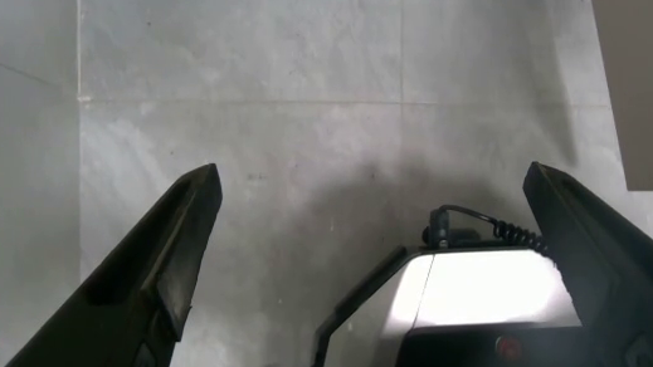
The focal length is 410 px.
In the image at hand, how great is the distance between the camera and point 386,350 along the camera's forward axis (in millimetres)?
479

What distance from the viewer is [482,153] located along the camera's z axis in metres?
0.71

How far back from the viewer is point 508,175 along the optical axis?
71.5cm

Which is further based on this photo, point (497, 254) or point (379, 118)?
point (379, 118)

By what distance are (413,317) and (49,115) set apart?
60.7cm

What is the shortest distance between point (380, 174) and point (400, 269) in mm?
270

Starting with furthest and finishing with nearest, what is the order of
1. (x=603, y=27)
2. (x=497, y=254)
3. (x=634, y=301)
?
1. (x=603, y=27)
2. (x=497, y=254)
3. (x=634, y=301)

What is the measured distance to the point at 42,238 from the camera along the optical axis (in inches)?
24.53

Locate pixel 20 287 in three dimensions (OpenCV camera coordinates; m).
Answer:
(-0.427, 0.146, 0.582)

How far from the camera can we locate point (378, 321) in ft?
1.56

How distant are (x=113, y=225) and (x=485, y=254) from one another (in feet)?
1.99

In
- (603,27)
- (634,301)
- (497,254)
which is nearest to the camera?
(634,301)

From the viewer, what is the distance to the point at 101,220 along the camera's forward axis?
717 mm

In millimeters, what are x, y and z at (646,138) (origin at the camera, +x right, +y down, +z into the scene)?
(465, -65, 573)

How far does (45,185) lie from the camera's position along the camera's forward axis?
24.85 inches

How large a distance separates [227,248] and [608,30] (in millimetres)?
709

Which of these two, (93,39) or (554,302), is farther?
(93,39)

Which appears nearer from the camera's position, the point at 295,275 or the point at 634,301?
the point at 634,301

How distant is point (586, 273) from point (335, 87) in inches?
25.06

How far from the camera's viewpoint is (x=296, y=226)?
0.71 metres

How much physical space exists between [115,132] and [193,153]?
13.7cm

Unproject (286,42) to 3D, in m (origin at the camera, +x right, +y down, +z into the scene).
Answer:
(-0.067, -0.237, 0.702)

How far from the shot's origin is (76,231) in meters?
0.70
